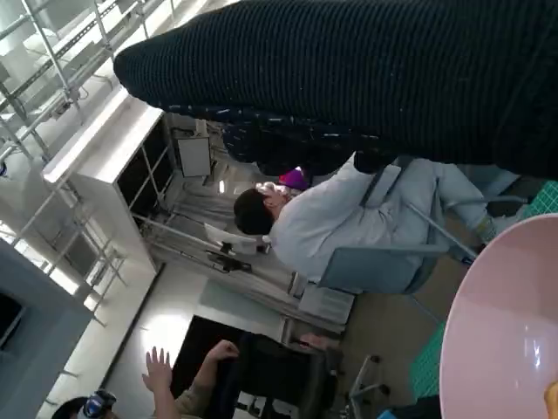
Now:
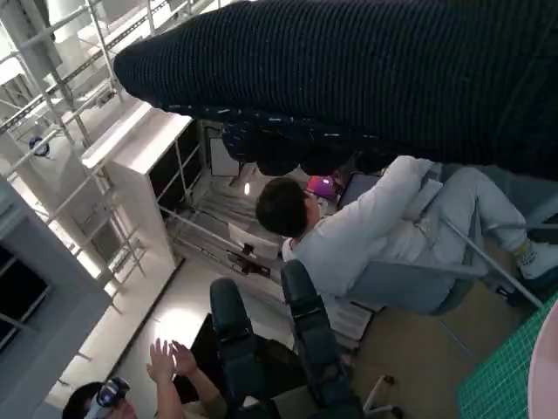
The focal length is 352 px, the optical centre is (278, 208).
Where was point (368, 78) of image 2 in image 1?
on the gripper
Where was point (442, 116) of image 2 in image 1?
on the gripper
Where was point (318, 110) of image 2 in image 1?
on the gripper
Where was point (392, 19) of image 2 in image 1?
on the gripper
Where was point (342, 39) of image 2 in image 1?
on the gripper
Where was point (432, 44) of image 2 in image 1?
on the gripper
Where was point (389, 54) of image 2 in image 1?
on the gripper
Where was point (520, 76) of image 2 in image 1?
on the gripper
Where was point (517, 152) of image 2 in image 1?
on the gripper
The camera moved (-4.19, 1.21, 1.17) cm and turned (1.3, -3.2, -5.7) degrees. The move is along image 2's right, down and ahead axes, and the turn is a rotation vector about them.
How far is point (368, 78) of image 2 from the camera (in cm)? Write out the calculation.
Match in image 1: it moves with the camera, so can't triangulate
Estimated depth: about 6.8 cm
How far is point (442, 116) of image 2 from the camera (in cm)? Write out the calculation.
Match in image 1: it moves with the camera, so can't triangulate
Estimated depth: about 6.5 cm
